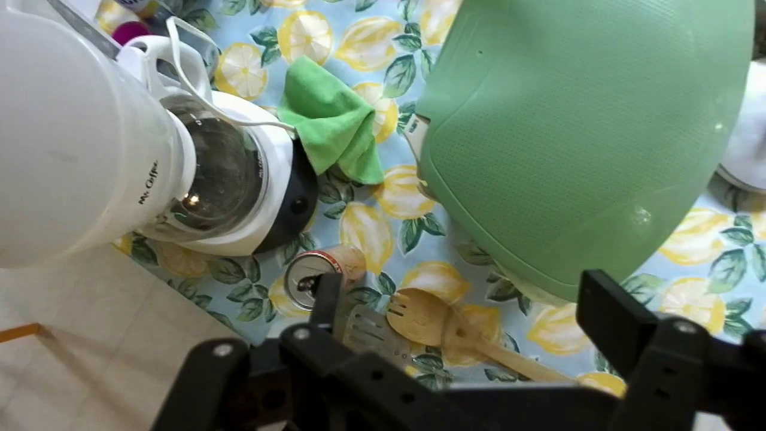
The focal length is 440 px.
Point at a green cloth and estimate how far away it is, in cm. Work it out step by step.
Location: (331, 115)
Endpoints: (292, 64), (374, 184)
Size in pixels = sqrt((374 - 292)^2 + (184 - 64)^2) = 145 px
Real size ≈ 17.2 cm
Depth = focal length * real size / size in pixels = 440 * 17.2 / 145 = 52.2 cm
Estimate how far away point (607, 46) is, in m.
0.289
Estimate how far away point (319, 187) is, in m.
0.548
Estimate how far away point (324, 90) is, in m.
0.513
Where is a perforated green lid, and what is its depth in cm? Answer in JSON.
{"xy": [581, 99], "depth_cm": 29.7}
